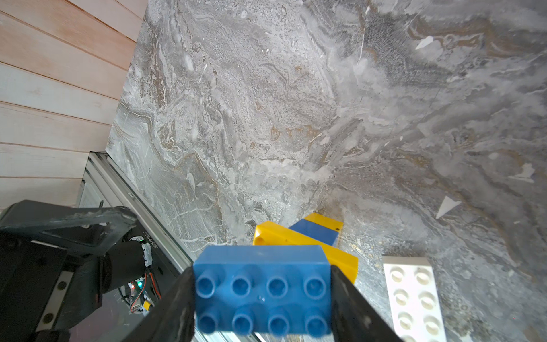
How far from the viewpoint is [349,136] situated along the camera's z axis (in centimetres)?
19.8

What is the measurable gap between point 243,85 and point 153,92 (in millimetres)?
208

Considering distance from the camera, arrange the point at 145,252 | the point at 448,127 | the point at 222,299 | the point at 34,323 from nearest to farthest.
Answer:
the point at 222,299 → the point at 34,323 → the point at 448,127 → the point at 145,252

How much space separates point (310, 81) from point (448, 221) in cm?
17.3

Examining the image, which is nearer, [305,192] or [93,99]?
[305,192]

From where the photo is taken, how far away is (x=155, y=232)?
1.029ft

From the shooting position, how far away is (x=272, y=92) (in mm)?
238

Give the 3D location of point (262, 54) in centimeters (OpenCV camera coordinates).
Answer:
(-1.6, -14.1, 24.7)

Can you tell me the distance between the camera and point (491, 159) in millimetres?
155

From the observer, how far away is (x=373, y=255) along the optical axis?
0.610 feet

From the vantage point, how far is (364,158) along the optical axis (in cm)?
19.2

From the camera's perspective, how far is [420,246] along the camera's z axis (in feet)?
0.561

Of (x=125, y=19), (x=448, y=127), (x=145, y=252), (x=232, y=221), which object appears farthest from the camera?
(x=125, y=19)

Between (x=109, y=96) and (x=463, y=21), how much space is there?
1.975ft

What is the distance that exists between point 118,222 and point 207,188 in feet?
0.468

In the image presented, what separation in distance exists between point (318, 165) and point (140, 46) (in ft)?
1.404

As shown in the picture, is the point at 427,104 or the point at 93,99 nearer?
the point at 427,104

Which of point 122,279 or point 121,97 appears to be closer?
point 122,279

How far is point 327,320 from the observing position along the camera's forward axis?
8.2cm

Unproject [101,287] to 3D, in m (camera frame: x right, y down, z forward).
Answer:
(-0.219, 0.139, 0.234)

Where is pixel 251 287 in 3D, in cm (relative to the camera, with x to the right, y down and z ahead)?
(-0.9, 4.6, 8.1)

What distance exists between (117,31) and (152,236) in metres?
0.407

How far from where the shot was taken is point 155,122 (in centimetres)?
34.2
